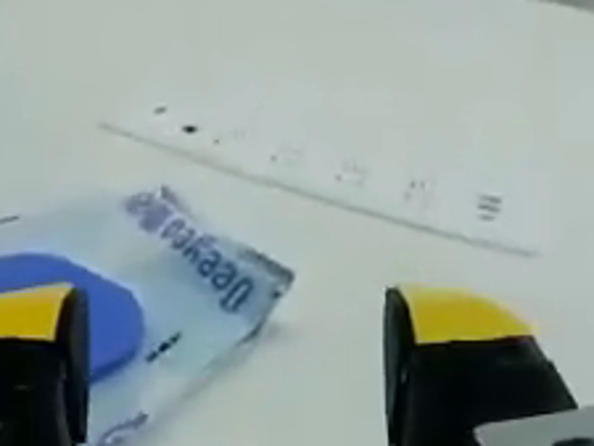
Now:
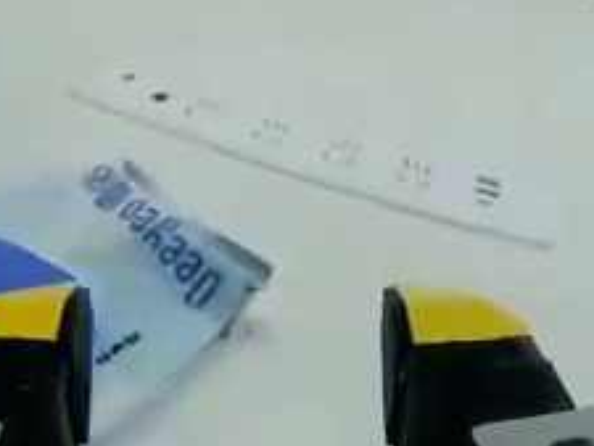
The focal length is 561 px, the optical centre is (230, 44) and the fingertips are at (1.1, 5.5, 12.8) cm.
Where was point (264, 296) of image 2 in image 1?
[287, 301]
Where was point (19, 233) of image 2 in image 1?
[74, 251]
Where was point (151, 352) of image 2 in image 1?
[190, 351]
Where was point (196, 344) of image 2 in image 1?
[230, 343]
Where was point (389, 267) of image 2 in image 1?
[395, 272]
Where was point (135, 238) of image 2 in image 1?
[176, 254]
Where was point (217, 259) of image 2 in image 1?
[249, 270]
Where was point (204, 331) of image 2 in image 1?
[238, 331]
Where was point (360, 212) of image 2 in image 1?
[370, 228]
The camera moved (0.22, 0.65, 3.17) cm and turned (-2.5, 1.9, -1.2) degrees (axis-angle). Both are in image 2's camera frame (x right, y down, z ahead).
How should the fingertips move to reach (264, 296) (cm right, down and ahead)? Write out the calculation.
Match in image 1: (287, 301)
Lens distortion: too large to triangulate
Depth by eye ≈ 20.2 cm
Right of the camera ≈ 1.3 cm
Down from the camera ≈ 9.8 cm
From the fingertips = (right, down, depth) - fingertips = (1.3, 9.8, 20.2) - (1.1, 5.5, 12.8) = (0.2, 4.3, 7.4) cm
Would closing now pinch that exact spot? no
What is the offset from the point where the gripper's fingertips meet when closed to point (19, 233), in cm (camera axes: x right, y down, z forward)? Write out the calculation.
Match in image 1: (74, 251)
Lens distortion: too large to triangulate
Depth by eye ≈ 19.8 cm
Right of the camera ≈ -8.2 cm
Down from the camera ≈ 7.4 cm
From the fingertips = (right, down, depth) - fingertips = (-8.2, 7.4, 19.8) - (1.1, 5.5, 12.8) = (-9.3, 1.9, 7.0) cm
Would closing now pinch that exact spot? no
